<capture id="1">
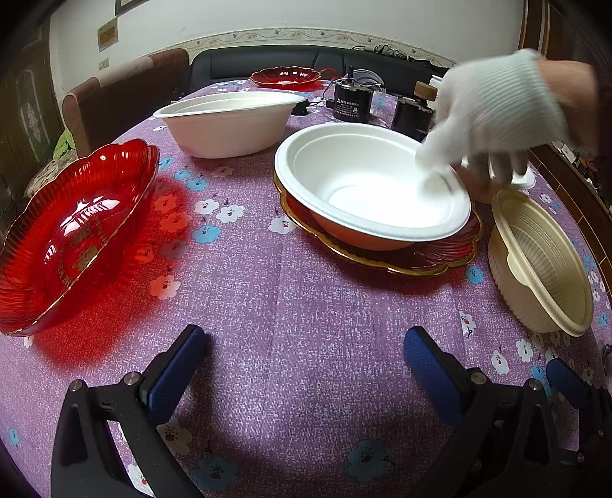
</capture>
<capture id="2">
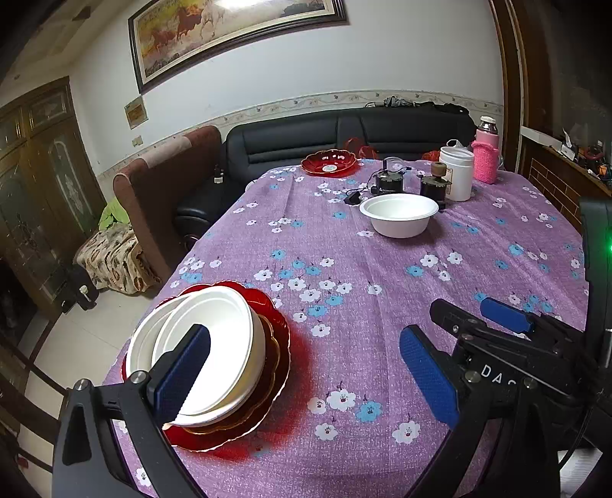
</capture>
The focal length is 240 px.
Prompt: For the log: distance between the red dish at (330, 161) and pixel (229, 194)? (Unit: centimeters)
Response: 92.6 centimetres.

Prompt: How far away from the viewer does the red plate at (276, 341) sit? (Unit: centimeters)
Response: 21.0 centimetres.

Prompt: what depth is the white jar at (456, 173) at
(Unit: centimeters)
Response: 39.4 centimetres.

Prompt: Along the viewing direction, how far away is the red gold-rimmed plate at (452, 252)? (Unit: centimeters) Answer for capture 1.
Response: 13.9 centimetres.

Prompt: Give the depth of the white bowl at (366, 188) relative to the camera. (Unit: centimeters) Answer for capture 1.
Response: 17.9 centimetres.

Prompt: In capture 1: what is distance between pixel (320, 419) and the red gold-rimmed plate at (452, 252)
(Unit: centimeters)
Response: 13.1 centimetres.

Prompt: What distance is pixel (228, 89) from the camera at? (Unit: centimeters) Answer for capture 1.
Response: 40.7 centimetres.

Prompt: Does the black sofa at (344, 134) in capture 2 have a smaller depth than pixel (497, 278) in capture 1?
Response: No.

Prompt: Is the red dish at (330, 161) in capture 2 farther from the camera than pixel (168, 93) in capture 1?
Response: No.

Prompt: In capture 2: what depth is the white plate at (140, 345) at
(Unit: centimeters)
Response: 19.0 centimetres.

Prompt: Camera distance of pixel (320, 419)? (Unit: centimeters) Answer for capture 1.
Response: 8.9 centimetres.

